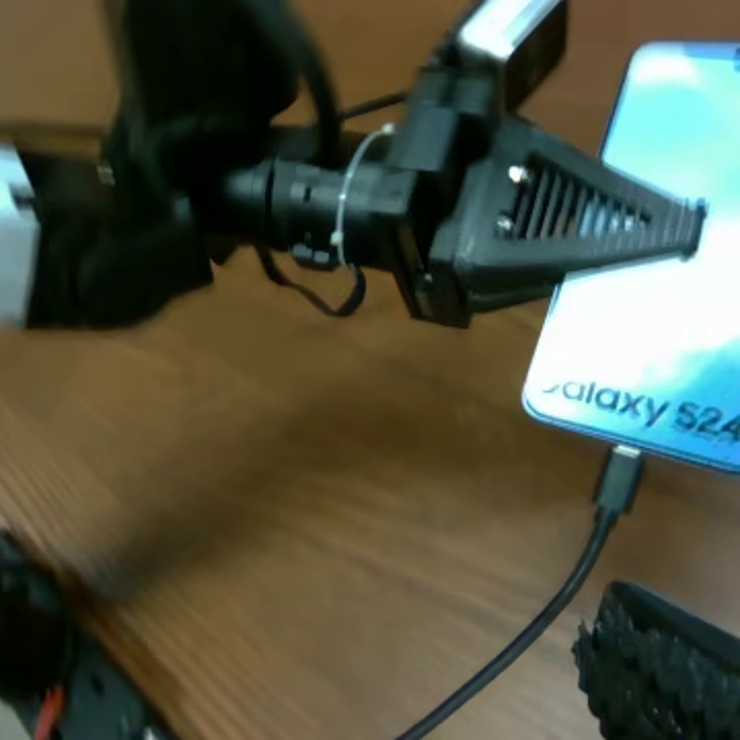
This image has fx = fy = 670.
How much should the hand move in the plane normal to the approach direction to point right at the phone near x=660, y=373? right 12.6 cm and down 2.1 cm
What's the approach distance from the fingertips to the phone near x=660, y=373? 12.7 cm
